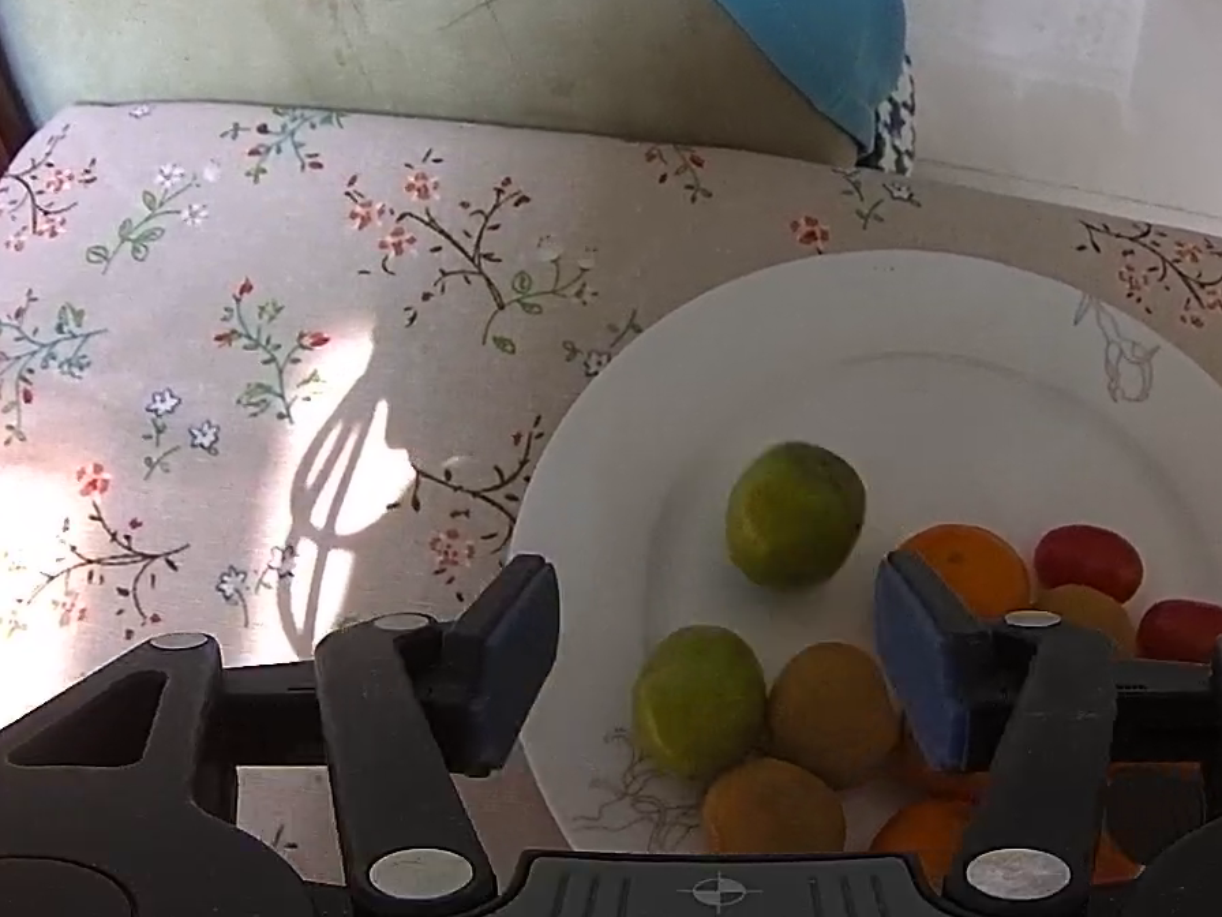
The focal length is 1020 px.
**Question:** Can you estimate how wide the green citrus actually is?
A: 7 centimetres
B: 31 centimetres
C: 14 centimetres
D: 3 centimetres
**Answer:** D: 3 centimetres

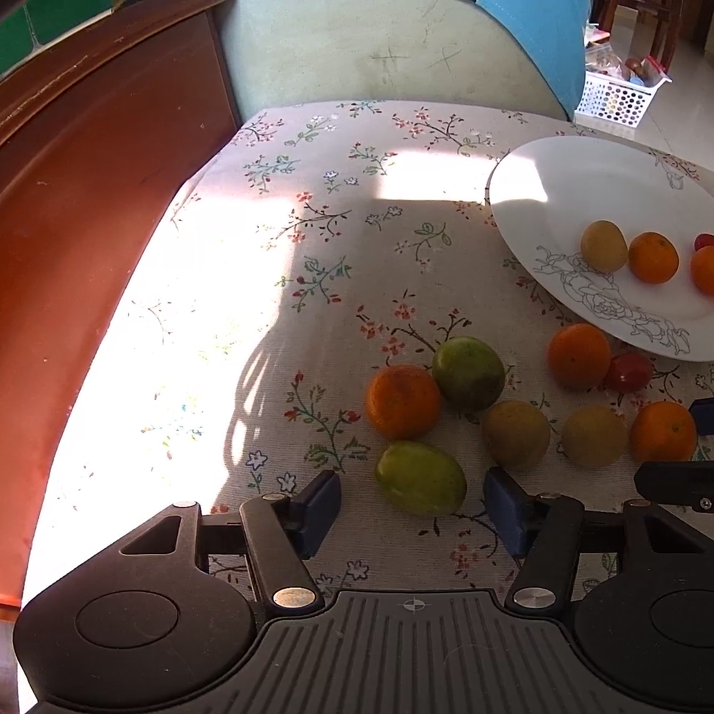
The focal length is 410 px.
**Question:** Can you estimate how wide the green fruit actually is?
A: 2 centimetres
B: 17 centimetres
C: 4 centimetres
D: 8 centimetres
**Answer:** C: 4 centimetres

